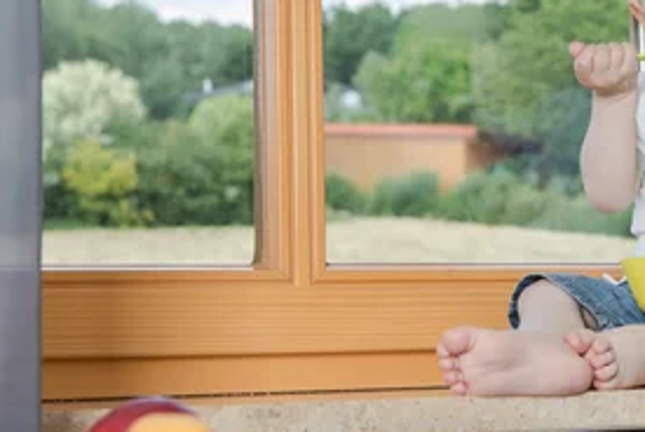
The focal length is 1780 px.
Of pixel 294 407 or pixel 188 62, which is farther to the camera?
pixel 188 62

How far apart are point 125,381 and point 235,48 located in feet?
1.50

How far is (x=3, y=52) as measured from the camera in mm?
1493

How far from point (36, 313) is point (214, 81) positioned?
30.1 inches

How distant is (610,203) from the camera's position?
6.09ft

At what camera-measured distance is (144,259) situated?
2190 millimetres

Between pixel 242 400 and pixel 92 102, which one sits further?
pixel 92 102

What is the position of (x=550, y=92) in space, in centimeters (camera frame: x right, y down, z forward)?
(29, -16, 230)

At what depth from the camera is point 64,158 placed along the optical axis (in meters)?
2.50

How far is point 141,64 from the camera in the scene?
2315mm

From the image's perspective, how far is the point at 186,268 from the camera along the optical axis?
187 centimetres

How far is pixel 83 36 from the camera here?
225 cm

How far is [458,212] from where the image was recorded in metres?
2.31

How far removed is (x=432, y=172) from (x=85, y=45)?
48 cm

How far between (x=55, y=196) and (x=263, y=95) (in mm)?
410

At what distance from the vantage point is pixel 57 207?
2175mm

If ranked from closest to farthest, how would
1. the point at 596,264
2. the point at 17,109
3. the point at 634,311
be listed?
the point at 17,109, the point at 634,311, the point at 596,264

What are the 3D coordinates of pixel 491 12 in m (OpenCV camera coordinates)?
(0.22, -0.26, 2.30)

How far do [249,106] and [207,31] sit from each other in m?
0.15

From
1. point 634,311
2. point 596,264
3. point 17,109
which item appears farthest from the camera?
point 596,264

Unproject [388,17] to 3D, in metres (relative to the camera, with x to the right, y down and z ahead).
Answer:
(0.08, -0.24, 2.19)

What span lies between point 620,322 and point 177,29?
27.7 inches

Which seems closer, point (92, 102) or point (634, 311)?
point (634, 311)
